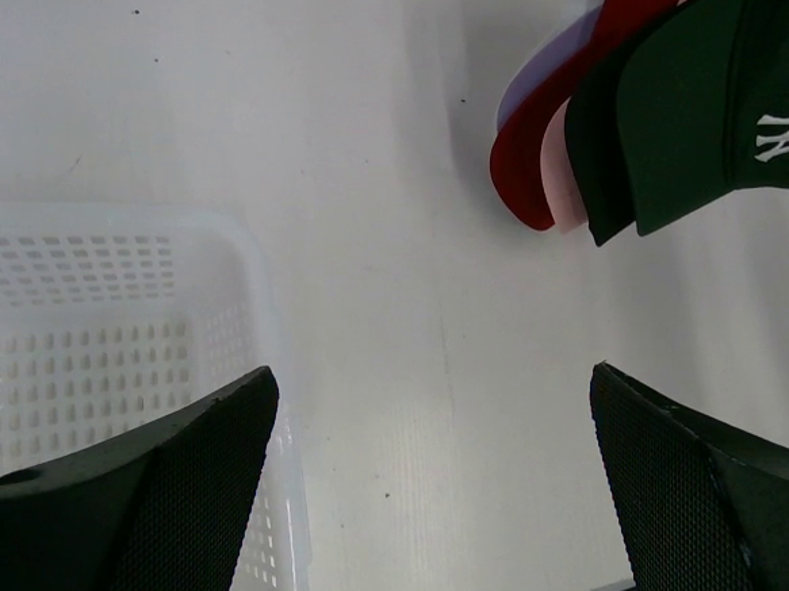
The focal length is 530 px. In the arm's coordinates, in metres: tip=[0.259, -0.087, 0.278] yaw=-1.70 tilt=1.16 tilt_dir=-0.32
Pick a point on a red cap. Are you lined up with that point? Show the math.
Red cap: pixel (632, 3)
Going straight down, the gripper lands at: (283, 408)
Gap right in the picture ≈ 0.189 m
Gap up in the picture ≈ 0.263 m
Picture right, in the arm's axes = (cos(yaw), sin(yaw)) = (cos(-1.70), sin(-1.70)) = (-0.129, -0.992)
Picture up, in the arm's axes = (-sin(yaw), cos(yaw)) = (0.992, -0.129)
Move = gap right * picture right + gap up * picture up = 0.189 * (-0.129, -0.992) + 0.263 * (0.992, -0.129) = (0.237, -0.221) m
Goal = tip + move = (0.259, -0.087) + (0.237, -0.221) = (0.496, -0.308) m
Distance to move = sqrt(0.237^2 + (-0.221)^2) = 0.324 m
Lined up (within 0.02 m)? 0.324 >= 0.02, so no
